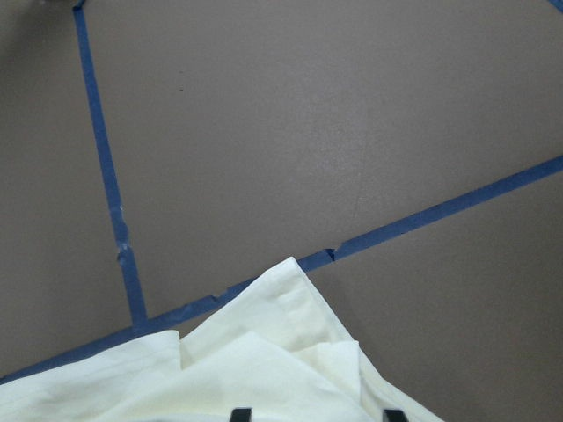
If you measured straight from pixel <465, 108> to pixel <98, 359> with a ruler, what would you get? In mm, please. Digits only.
302
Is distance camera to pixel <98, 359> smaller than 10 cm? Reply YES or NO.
NO
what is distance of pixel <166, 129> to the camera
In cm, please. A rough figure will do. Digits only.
33
